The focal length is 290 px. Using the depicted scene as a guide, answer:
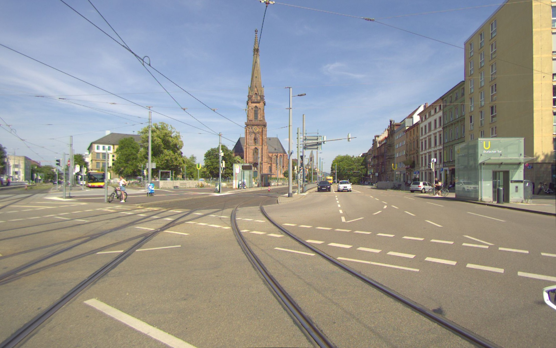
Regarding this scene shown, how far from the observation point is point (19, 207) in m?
14.7

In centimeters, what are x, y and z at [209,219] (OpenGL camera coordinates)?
(-261, -154, -1048)

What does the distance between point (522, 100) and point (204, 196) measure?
35.6 meters

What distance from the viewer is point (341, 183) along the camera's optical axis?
36.2 metres

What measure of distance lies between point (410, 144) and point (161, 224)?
76.7 meters

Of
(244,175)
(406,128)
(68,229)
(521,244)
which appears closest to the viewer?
(521,244)

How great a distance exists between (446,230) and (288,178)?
17.0 meters

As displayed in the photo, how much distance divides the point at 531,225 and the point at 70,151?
156 feet

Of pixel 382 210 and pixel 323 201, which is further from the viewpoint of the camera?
pixel 323 201

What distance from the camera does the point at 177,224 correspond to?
9244 millimetres

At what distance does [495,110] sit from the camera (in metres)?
37.0

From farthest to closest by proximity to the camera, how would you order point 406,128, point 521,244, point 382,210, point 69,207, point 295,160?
point 406,128 > point 295,160 > point 69,207 > point 382,210 > point 521,244

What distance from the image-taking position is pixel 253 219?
10.4 m

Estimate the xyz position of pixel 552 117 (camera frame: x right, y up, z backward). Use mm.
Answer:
(29071, 6055, -30432)

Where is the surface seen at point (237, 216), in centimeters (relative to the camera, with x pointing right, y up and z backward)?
(-171, -155, -1138)

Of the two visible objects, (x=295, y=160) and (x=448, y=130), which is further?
(x=448, y=130)

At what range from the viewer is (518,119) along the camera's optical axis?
3253 cm

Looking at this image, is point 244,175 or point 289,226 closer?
point 289,226

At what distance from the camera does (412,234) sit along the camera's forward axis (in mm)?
7388

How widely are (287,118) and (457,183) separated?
47.2 feet

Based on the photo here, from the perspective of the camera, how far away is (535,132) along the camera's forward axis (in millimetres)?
30476

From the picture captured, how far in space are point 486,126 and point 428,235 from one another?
1601 inches

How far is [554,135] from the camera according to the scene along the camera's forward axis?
30.2 metres
